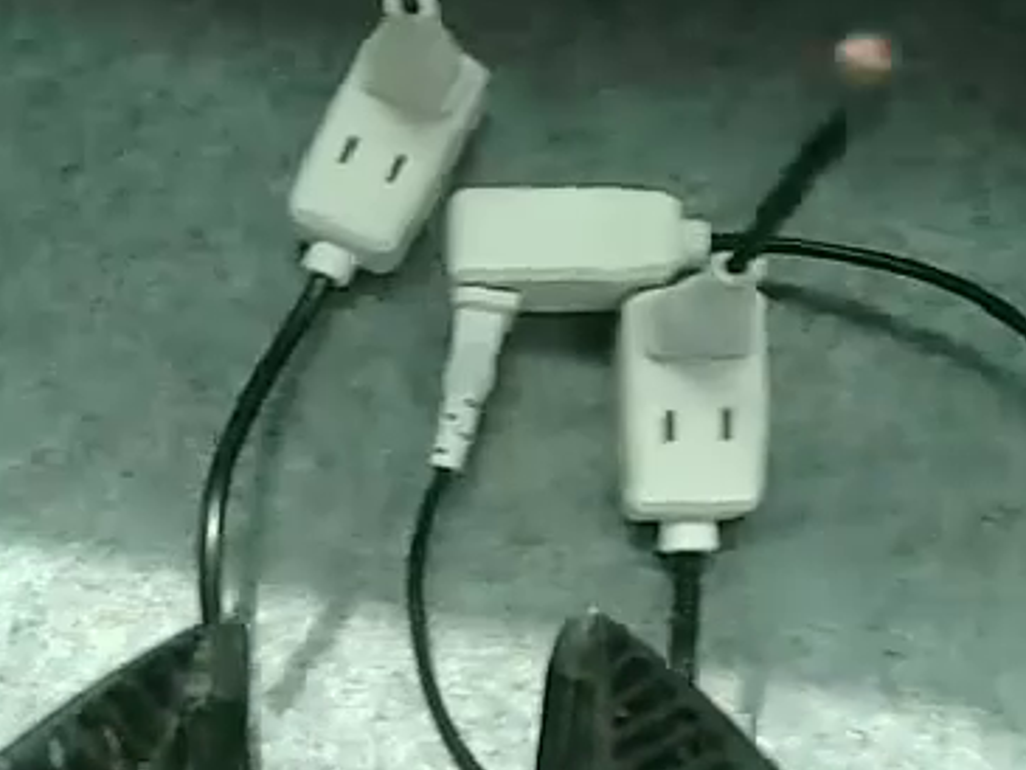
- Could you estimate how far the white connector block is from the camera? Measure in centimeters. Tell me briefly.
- Estimated at 26.4 centimetres.
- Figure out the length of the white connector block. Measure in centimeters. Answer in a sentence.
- I'd put the white connector block at 5.7 centimetres.
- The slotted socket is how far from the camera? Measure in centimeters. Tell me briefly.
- Approximately 28.2 centimetres.
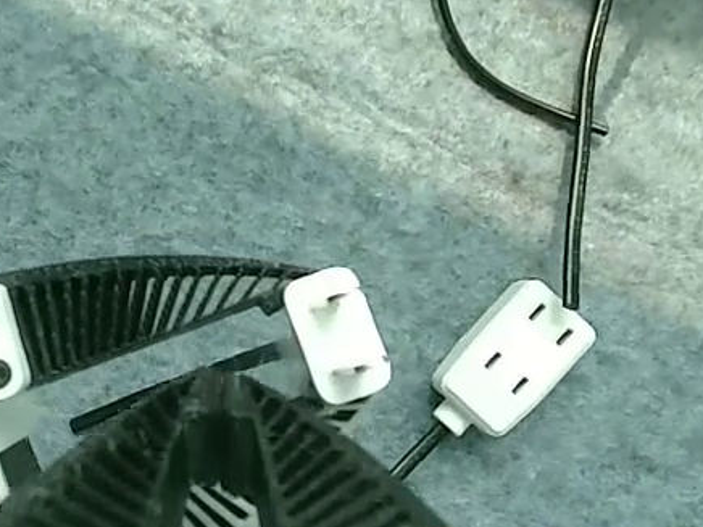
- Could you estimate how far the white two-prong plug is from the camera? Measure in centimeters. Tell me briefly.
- Estimated at 14.0 centimetres.
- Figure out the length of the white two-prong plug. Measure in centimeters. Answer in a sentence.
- I'd put the white two-prong plug at 2.6 centimetres.
